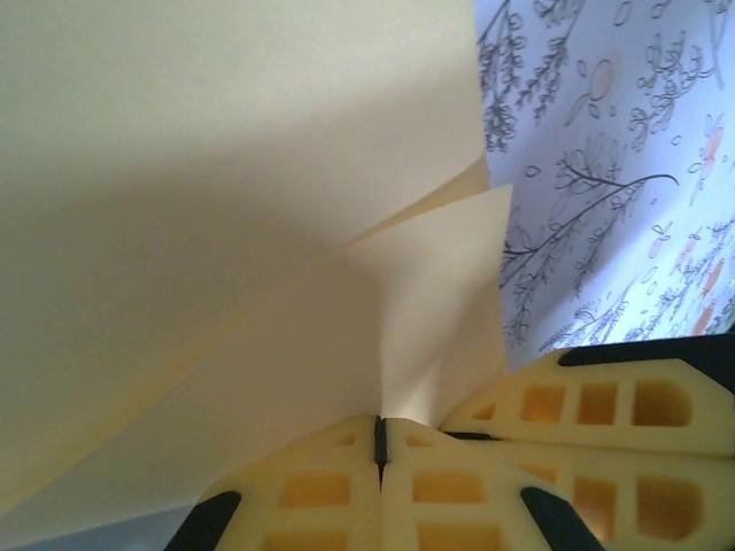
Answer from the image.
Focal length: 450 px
> Give the depth of the paper seen at (230, 138) relative to the camera. Roughly is fine.
0.06 meters
> I'm trying to figure out if the surface at (498, 288) or the surface at (485, 149) is closer to the camera. Which?
the surface at (485, 149)
> Identify whichever of the surface at (257, 392) and the surface at (658, 270) lies farther from the camera.
the surface at (658, 270)
